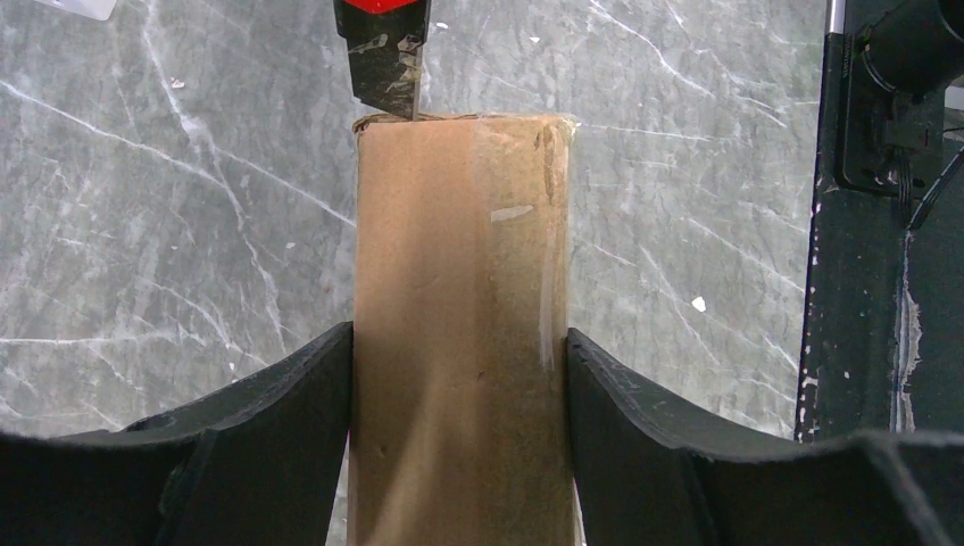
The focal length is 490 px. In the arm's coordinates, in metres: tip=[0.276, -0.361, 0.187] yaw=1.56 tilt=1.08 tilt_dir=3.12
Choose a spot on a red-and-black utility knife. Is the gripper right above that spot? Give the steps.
Red-and-black utility knife: at (383, 25)
Where the gripper would land: (460, 333)
Gap right in the picture ≈ -0.018 m
Gap up in the picture ≈ 0.065 m
Picture right, in the arm's axes = (cos(yaw), sin(yaw)) = (cos(1.56), sin(1.56)) = (0.011, 1.000)
Picture up, in the arm's axes = (-sin(yaw), cos(yaw)) = (-1.000, 0.011)
Move = gap right × picture right + gap up × picture up = -0.018 × (0.011, 1.000) + 0.065 × (-1.000, 0.011) = (-0.065, -0.017) m
Target = tip + move = (0.276, -0.361) + (-0.065, -0.017) = (0.211, -0.378) m
Length of the move = √((-0.065)² + (-0.017)²) = 0.067 m
Lined up (within 0.02 m)? 0.067 ≥ 0.02, so no
